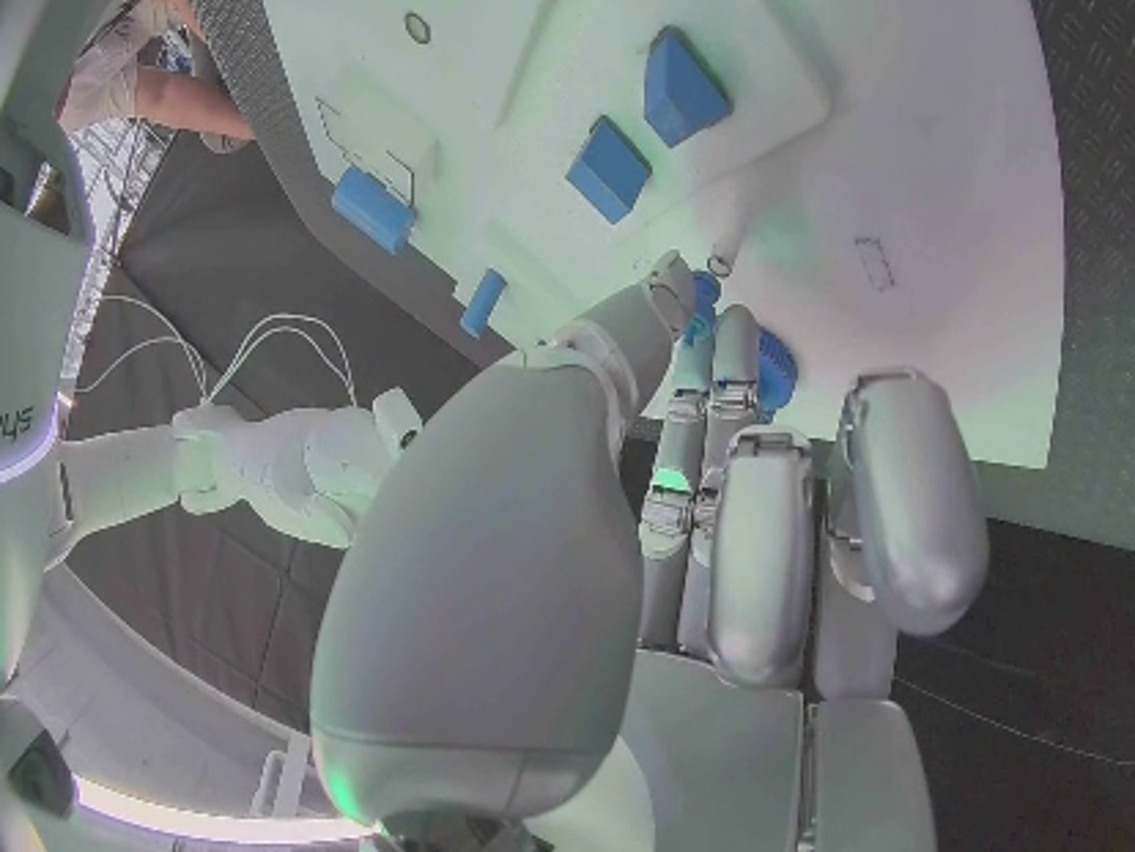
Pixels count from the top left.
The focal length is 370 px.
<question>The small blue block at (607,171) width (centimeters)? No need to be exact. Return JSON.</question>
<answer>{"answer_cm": 2}</answer>
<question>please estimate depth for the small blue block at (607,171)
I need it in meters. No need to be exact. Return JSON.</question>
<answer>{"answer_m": 0.10}</answer>
